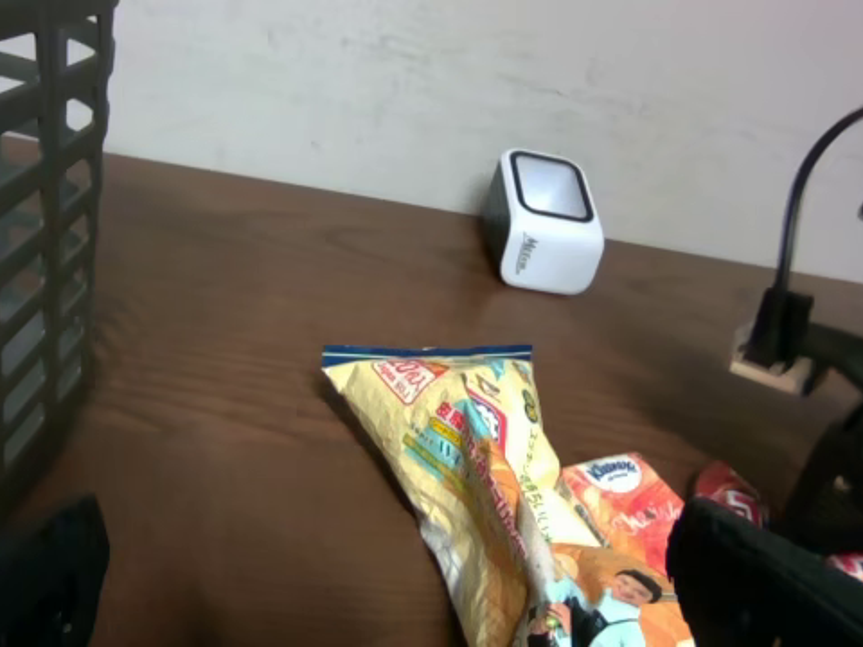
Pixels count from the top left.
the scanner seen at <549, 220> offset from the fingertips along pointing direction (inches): 16.3
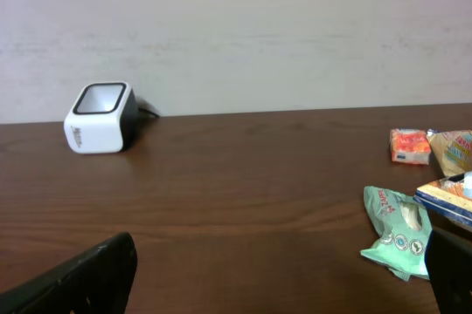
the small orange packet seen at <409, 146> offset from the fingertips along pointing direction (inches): 13.2
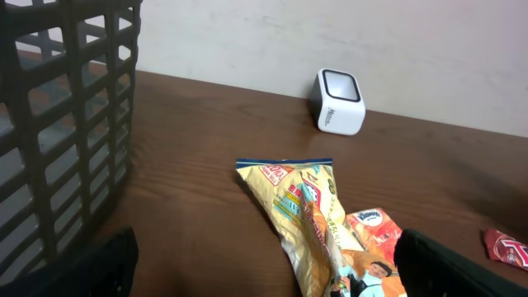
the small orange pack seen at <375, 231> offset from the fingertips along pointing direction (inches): 6.2
